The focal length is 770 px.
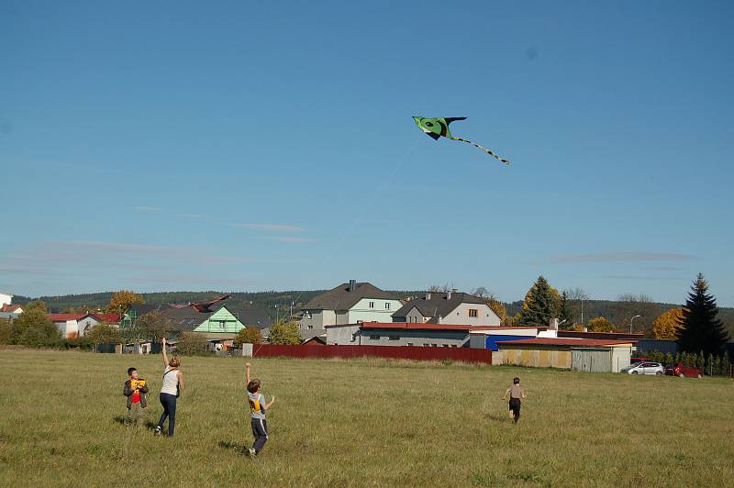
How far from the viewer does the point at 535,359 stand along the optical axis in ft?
199

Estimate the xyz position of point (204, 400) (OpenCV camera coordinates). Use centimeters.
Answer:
(-529, 508, 2502)

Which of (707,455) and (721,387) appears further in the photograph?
(721,387)

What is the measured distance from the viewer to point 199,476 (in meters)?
13.0

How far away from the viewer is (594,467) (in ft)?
49.4

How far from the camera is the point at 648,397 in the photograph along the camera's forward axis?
107 feet

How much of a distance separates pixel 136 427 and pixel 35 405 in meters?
5.40

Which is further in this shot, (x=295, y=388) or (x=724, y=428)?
(x=295, y=388)

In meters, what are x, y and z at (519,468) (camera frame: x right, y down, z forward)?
(2.91, 4.27, 14.67)

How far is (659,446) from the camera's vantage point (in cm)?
1845

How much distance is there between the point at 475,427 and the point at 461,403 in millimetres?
6167

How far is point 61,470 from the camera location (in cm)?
1337

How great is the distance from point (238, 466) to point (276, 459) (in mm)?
1091

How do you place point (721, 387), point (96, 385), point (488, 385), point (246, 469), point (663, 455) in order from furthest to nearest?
point (721, 387) → point (488, 385) → point (96, 385) → point (663, 455) → point (246, 469)

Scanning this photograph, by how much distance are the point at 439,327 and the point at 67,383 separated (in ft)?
166

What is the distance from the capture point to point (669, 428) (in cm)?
2209

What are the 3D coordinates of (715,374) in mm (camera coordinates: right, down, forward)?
(27797, 10438, 61531)

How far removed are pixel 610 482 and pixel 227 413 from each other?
37.7 ft

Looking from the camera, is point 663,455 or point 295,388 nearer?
point 663,455

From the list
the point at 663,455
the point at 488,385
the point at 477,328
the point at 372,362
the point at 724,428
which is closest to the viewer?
the point at 663,455

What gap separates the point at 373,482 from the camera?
12.9 metres

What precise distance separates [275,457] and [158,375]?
950 inches

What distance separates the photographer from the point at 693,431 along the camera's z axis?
21.7m
